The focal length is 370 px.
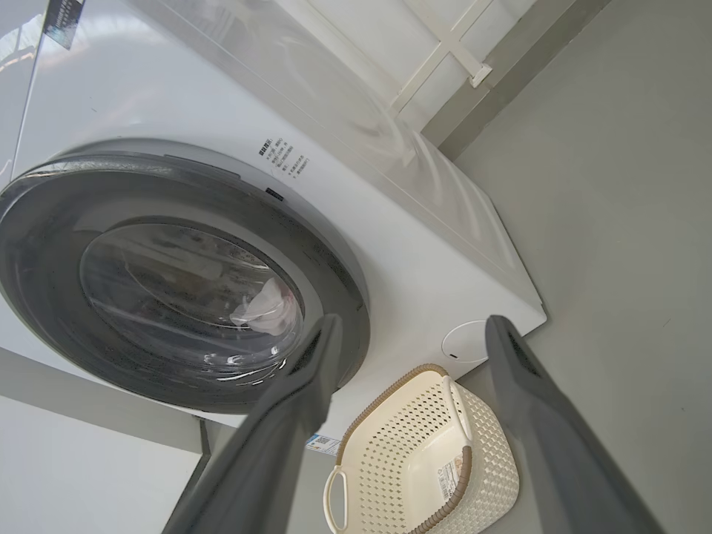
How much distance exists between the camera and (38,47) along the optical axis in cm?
36.1

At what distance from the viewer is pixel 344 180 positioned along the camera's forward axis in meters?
0.43

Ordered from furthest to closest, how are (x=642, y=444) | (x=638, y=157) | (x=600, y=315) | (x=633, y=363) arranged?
(x=638, y=157) > (x=600, y=315) > (x=633, y=363) > (x=642, y=444)

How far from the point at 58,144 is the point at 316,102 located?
279 mm

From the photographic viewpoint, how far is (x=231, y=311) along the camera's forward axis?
0.69 m

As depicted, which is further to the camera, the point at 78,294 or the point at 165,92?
the point at 78,294

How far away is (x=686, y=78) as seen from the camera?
598 millimetres

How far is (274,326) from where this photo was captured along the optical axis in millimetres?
672

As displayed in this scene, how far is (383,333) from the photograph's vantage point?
1.909 feet

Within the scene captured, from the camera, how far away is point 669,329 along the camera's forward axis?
0.42 metres

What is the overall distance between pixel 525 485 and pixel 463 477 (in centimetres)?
14.0

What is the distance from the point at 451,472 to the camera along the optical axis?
591 millimetres

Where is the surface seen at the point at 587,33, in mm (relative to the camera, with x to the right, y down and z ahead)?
(619, -633, 947)

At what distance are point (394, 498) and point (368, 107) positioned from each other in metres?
0.70

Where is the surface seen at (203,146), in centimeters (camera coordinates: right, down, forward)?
(-15.9, -12.5, 41.5)

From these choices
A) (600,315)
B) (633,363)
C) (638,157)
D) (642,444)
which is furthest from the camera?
(638,157)

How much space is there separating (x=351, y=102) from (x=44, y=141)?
1.256 feet

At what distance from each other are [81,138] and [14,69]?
0.242ft

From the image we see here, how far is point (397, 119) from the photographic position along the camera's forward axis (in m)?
0.76

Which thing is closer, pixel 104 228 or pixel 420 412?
pixel 104 228

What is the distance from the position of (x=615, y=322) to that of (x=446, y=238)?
0.943 feet

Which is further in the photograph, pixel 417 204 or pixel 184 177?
pixel 417 204

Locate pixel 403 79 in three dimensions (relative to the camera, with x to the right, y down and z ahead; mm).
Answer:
(161, -629, 1270)
